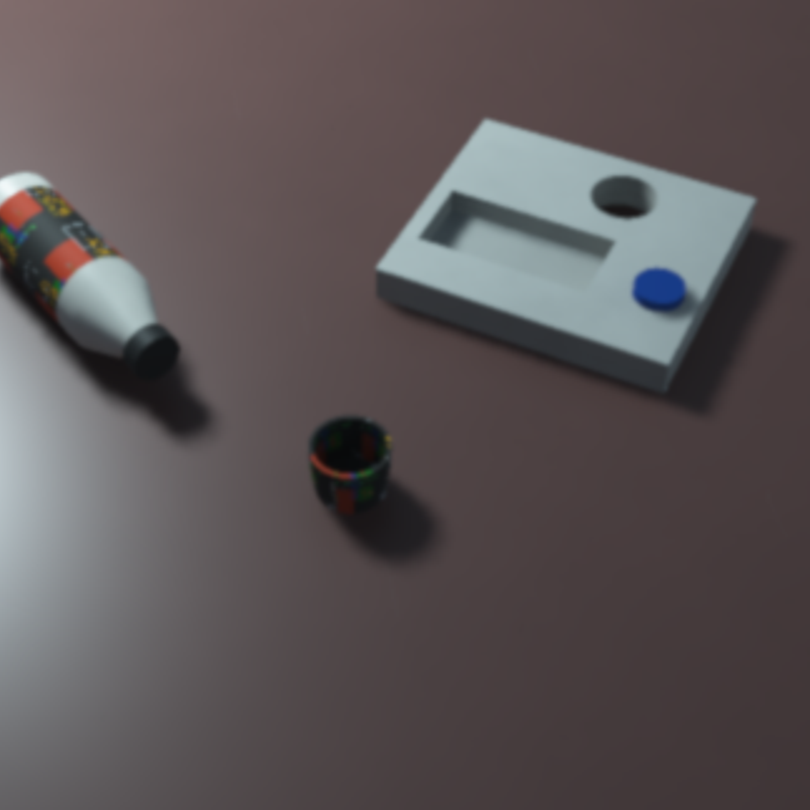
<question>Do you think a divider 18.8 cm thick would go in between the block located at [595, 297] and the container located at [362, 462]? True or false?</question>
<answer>false</answer>
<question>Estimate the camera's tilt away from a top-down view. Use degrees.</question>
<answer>43°</answer>
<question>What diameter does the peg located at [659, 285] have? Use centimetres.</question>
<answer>3.1 cm</answer>
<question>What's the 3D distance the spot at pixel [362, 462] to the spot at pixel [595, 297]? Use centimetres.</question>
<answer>17.7 cm</answer>
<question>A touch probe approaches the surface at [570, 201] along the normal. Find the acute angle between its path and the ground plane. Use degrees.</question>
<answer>90°</answer>
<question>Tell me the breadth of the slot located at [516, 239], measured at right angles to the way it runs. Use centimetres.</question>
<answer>5.1 cm</answer>
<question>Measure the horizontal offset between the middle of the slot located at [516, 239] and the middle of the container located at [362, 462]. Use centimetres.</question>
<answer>20.2 cm</answer>
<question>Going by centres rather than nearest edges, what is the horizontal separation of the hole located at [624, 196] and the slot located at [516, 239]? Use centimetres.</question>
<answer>8.0 cm</answer>
